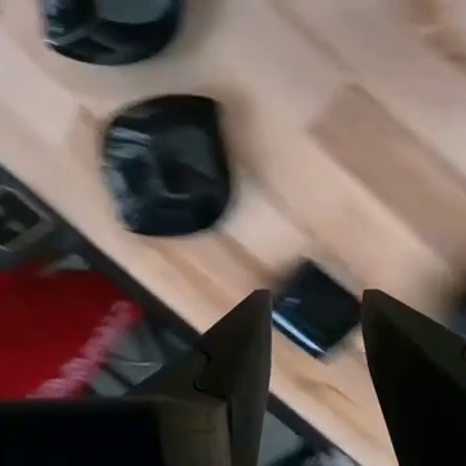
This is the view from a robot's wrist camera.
**Question:** Check whether the small square plate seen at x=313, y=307 sits less than 90 mm away from the jaw tips. Answer yes or no.
**Answer:** No.

